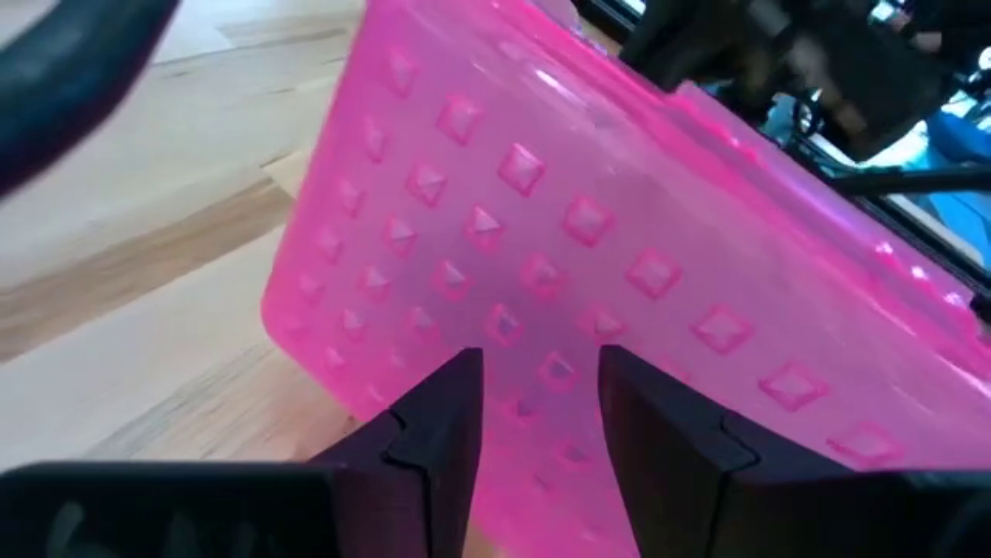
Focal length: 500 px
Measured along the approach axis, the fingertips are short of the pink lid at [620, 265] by 2.3 centimetres.
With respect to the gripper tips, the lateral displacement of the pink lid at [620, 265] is 2.0 centimetres to the right.
